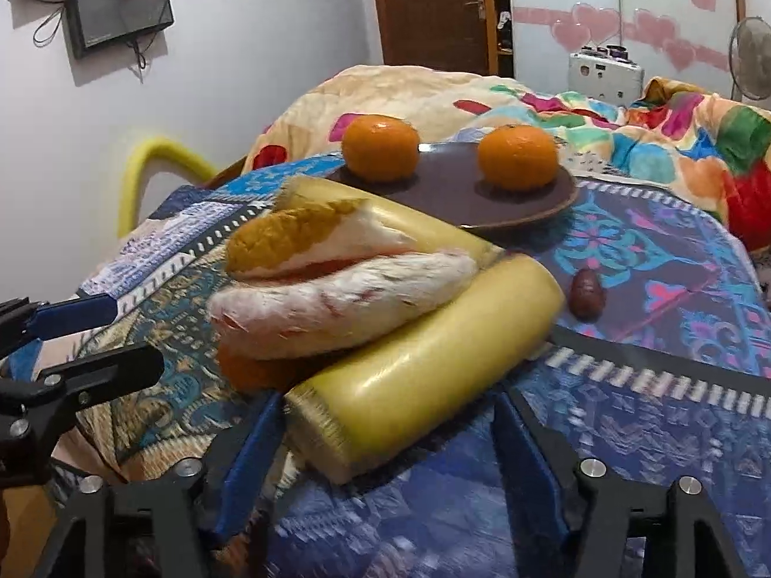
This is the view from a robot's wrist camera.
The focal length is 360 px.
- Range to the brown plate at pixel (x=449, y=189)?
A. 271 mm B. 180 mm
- A
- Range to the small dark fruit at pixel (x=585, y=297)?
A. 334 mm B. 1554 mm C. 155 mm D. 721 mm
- C
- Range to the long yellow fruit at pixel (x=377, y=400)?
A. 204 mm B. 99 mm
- B
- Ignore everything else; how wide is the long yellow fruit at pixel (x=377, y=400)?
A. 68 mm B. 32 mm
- B
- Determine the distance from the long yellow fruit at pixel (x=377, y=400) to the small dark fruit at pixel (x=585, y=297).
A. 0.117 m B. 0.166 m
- A
